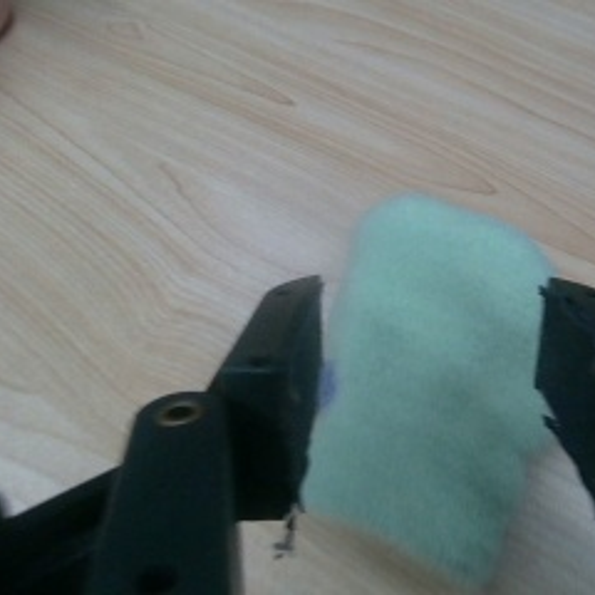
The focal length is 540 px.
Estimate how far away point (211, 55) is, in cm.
25.5
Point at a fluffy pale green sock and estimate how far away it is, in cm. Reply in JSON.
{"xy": [427, 430], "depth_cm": 15.3}
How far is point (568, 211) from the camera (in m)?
0.210
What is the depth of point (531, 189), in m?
0.215
